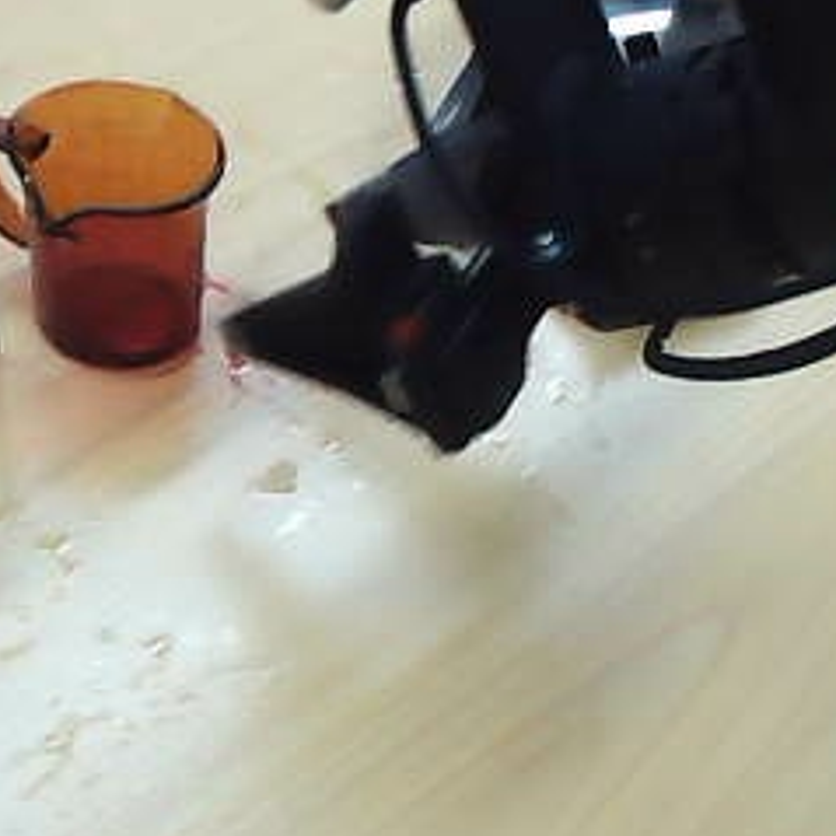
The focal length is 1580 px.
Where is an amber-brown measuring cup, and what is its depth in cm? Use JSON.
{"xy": [117, 162], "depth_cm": 45.8}
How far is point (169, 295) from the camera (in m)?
0.465
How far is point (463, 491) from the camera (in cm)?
47.8
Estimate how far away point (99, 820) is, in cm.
39.1
